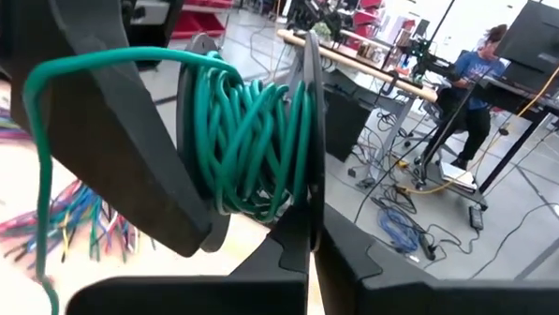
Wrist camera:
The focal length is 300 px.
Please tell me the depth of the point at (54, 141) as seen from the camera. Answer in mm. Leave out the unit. 77
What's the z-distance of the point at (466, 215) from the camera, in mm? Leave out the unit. 2390
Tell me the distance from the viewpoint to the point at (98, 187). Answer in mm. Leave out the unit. 74
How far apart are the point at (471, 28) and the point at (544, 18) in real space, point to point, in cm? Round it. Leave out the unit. 196
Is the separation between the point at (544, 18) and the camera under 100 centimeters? no
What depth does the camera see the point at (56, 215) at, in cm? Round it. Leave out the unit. 34
